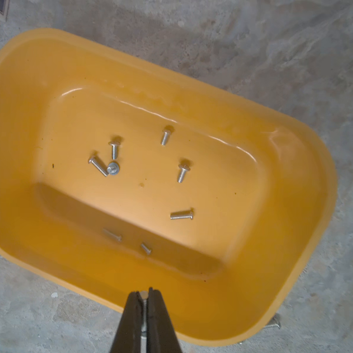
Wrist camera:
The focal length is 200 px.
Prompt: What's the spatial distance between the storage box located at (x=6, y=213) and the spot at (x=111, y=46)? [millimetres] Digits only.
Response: 179

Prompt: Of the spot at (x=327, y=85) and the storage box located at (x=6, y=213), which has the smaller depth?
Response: storage box located at (x=6, y=213)

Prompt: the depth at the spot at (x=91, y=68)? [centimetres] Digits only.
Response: 15.0

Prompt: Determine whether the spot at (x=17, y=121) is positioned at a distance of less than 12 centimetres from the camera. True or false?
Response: False

